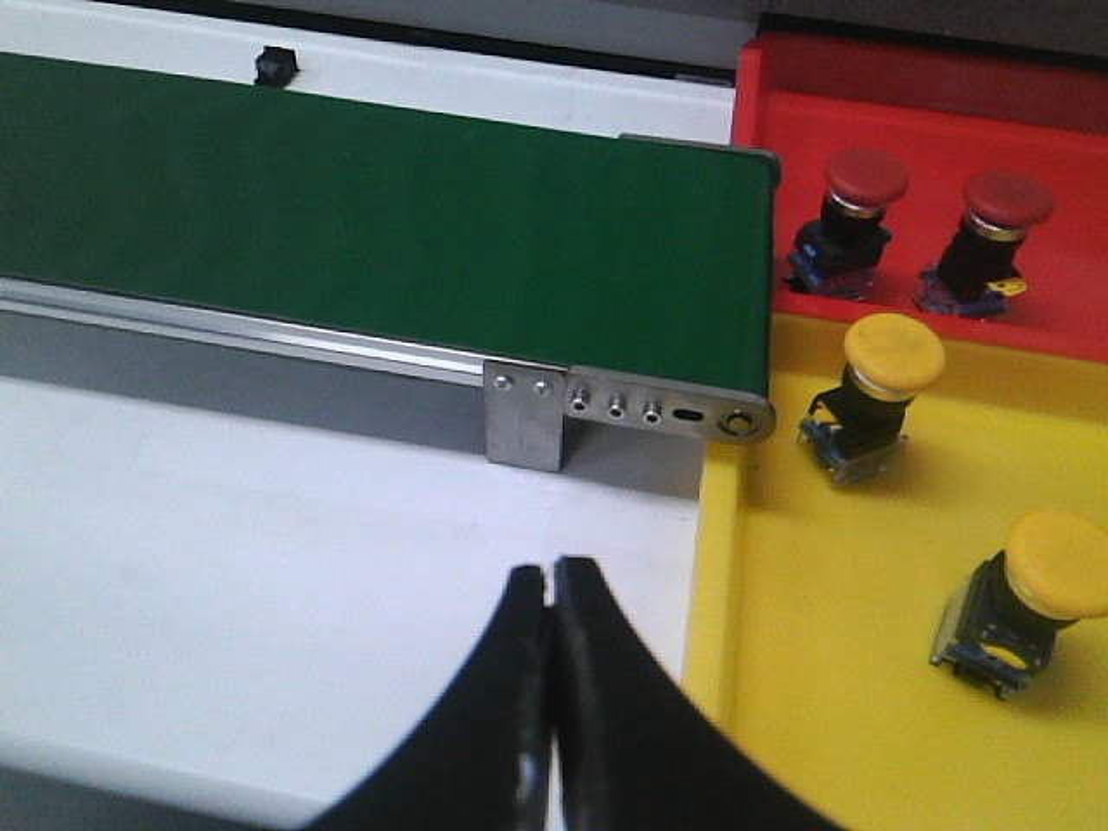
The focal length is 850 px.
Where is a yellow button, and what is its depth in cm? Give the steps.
Pixel: (1056, 553)
Edge pixels: (1056, 511), (1056, 617)
Size in the image = 617 - 511 = 106 px
Physical size ≈ 3.5 cm
Depth = focal length × physical size / size in the image = 850 × 3.5 / 106 = 28.1 cm
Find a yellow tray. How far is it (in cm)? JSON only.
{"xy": [824, 580], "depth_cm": 34.8}
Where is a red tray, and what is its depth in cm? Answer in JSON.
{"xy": [959, 113], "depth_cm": 55.1}
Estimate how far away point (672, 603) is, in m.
0.343
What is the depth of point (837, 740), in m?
0.310
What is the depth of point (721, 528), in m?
0.330
